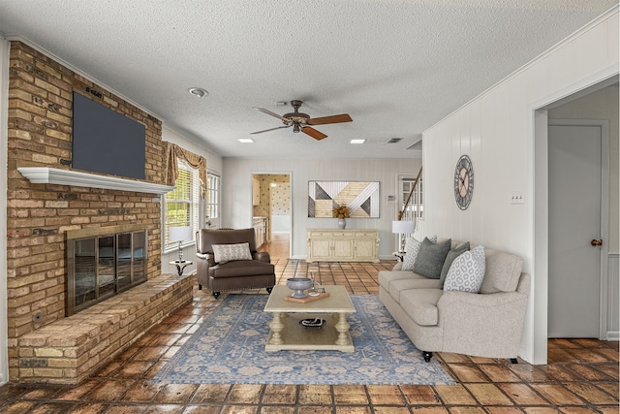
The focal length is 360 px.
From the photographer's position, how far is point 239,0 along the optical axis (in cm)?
204

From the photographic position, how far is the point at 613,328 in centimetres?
334

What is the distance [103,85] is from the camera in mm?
3467

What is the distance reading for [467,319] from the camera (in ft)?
9.30

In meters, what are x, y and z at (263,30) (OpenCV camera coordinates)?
(-0.31, -1.18, 2.38)

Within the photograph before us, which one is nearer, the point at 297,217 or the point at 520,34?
the point at 520,34

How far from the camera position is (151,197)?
4492 mm

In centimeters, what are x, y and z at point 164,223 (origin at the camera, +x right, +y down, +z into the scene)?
(-213, 24, 521)

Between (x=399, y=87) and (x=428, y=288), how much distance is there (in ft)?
6.50

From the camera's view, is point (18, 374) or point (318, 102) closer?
point (18, 374)

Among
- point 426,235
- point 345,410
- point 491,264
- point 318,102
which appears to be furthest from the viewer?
point 426,235

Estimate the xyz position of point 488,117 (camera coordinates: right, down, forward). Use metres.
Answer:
(1.80, -0.90, 3.60)

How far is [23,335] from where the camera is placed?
8.29ft

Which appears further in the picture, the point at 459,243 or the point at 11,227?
the point at 459,243

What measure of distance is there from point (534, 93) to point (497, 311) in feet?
5.82

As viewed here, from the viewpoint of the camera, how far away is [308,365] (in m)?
2.81

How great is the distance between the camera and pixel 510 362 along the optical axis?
2879mm

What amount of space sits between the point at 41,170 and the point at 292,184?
6141 mm

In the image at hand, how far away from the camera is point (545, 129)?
292 cm

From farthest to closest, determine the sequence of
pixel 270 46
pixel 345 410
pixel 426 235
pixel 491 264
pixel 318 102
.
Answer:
pixel 426 235 → pixel 318 102 → pixel 491 264 → pixel 270 46 → pixel 345 410

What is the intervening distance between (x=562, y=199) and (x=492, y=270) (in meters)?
1.02

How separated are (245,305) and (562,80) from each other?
3865 mm

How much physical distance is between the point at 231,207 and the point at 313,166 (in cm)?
219
